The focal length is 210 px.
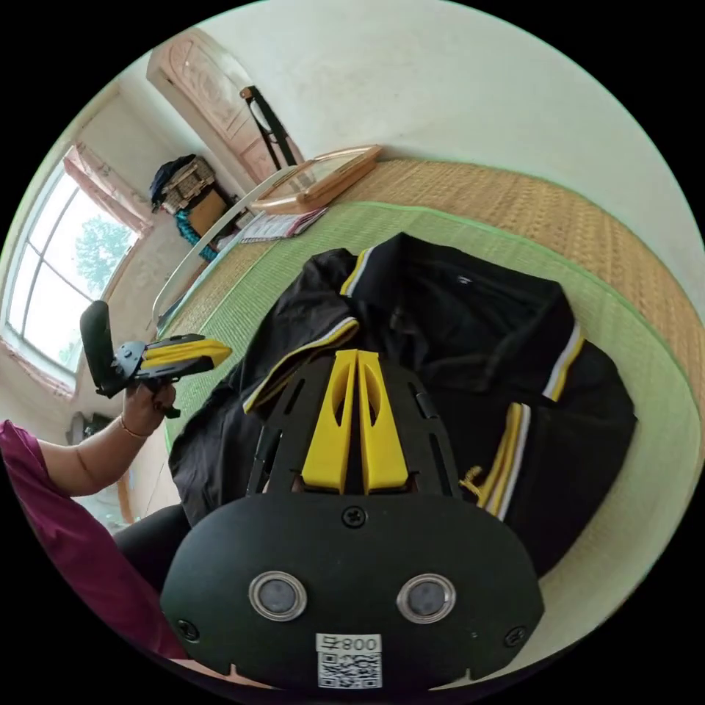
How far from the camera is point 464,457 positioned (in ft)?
0.530

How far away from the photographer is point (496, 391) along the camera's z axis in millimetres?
182

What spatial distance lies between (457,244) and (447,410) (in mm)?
250

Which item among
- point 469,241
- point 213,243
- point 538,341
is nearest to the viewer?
point 538,341

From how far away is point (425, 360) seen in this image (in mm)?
217

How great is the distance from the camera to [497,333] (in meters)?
0.195

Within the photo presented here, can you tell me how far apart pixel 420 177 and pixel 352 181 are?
19.4cm

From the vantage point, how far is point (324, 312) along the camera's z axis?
0.270 metres

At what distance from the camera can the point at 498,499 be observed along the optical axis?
0.138 meters

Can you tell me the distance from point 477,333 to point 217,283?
0.704m

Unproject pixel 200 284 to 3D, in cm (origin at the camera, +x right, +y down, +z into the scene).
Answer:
(-58.7, -27.8, 62.3)

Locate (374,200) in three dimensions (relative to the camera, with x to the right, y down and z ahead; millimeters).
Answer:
(44, -369, 399)

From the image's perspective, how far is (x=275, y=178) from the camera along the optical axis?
2.058 ft

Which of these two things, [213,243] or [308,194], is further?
[213,243]

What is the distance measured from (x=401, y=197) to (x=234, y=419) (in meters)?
0.544

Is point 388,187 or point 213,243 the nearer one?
point 388,187

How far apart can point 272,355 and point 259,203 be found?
1.967 feet

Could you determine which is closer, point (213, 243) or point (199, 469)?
point (199, 469)

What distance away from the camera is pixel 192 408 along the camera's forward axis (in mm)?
347

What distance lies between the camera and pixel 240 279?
48.1 centimetres

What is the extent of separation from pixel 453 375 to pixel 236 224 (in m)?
2.371

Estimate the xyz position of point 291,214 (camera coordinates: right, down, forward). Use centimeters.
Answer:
(-18.1, -40.5, 48.3)

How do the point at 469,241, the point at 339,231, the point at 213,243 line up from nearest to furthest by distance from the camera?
1. the point at 469,241
2. the point at 339,231
3. the point at 213,243
